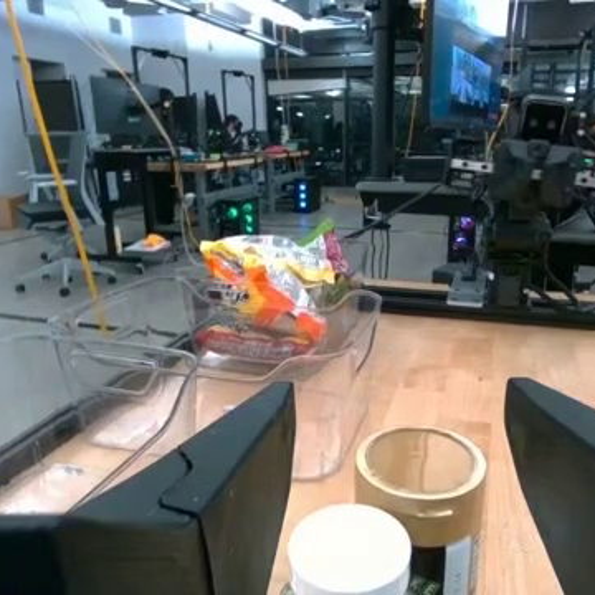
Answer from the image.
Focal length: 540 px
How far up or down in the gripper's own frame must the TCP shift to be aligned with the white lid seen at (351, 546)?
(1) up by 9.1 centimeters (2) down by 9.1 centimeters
2
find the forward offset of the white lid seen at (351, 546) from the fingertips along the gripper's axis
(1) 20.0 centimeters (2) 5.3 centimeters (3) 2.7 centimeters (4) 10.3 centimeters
2
